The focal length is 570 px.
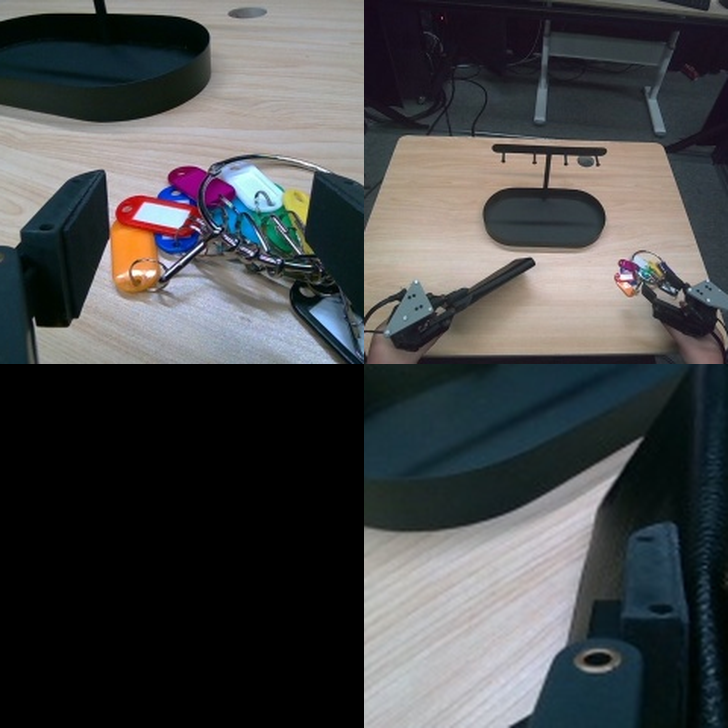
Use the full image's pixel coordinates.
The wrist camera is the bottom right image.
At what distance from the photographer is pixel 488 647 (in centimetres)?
22.7

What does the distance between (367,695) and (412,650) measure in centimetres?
2.2

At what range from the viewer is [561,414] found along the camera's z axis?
1.161 ft

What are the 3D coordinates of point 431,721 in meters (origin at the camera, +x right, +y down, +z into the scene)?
(-0.038, 0.060, 0.206)

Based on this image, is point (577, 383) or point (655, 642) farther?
point (577, 383)

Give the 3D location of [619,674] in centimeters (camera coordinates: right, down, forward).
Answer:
(0.9, 1.6, 6.9)

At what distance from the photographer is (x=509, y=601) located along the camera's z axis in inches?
9.62

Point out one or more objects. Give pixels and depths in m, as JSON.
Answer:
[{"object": "black oval tray", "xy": [422, 501], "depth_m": 0.273}]

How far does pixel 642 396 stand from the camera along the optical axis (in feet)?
1.009

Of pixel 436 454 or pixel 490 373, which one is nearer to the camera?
pixel 436 454

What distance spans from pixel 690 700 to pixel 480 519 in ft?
0.675

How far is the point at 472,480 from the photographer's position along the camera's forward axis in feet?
0.883

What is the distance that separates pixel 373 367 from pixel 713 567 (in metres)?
0.311

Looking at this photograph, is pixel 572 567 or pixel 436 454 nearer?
pixel 572 567

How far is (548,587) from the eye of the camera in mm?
247

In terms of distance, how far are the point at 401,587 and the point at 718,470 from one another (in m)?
0.157

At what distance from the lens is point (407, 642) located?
0.235m

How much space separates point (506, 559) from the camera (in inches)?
10.38
